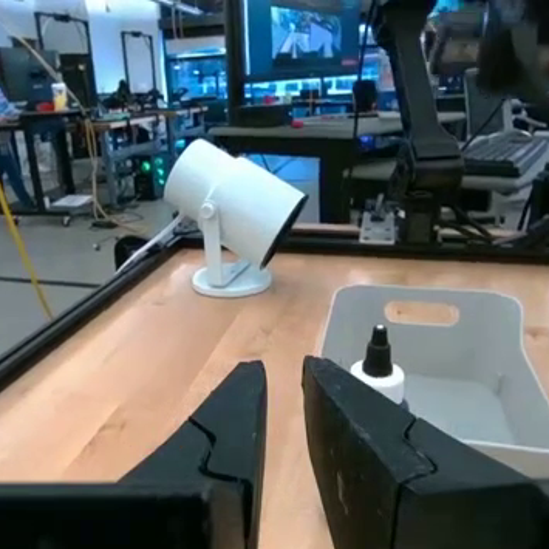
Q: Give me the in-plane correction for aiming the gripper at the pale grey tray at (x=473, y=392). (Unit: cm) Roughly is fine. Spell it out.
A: Right by nineteen centimetres, down by seventeen centimetres.
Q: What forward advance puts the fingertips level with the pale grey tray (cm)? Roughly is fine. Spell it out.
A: Twenty-six centimetres.
